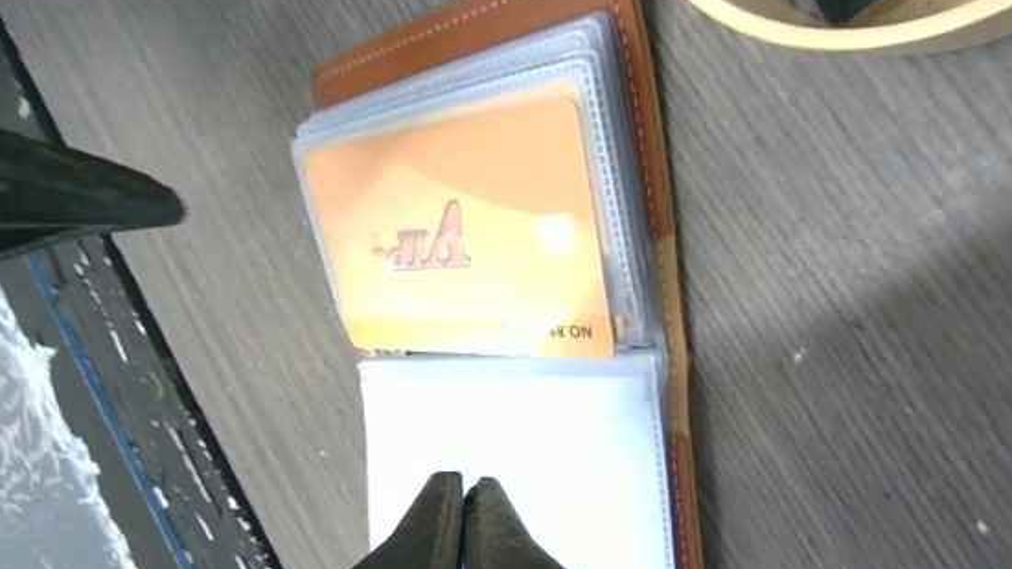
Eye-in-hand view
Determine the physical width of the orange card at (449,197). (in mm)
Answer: 54
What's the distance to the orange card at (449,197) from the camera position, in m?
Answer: 0.180
